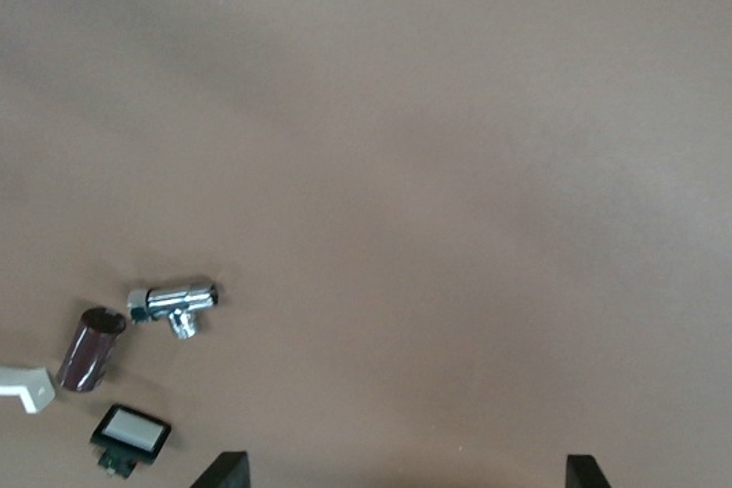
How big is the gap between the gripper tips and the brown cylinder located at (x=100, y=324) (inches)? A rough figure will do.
13in
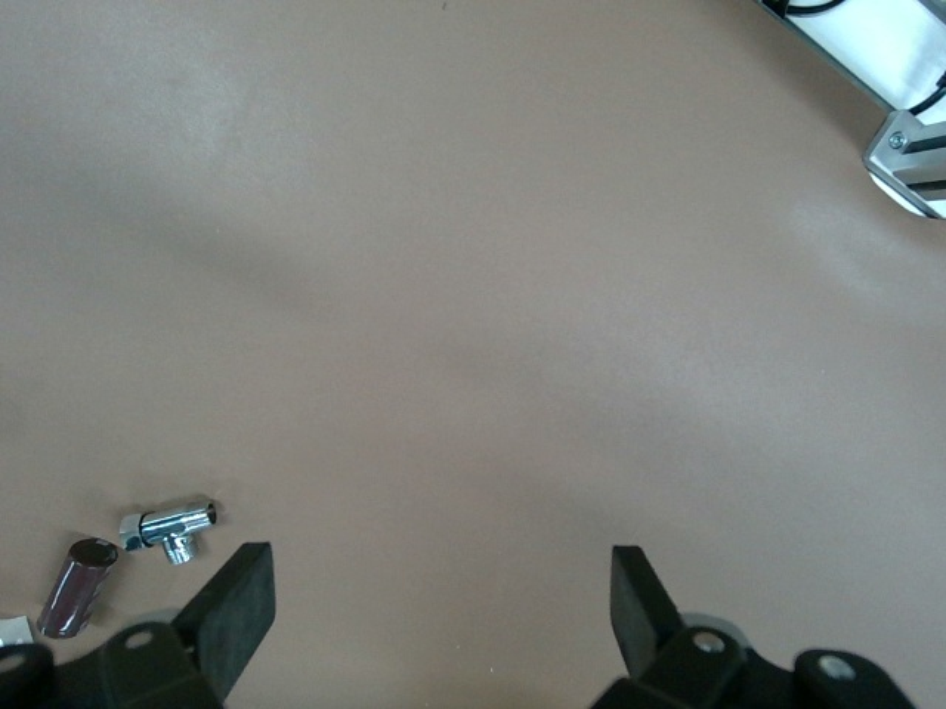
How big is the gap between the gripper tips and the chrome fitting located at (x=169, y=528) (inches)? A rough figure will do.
12in
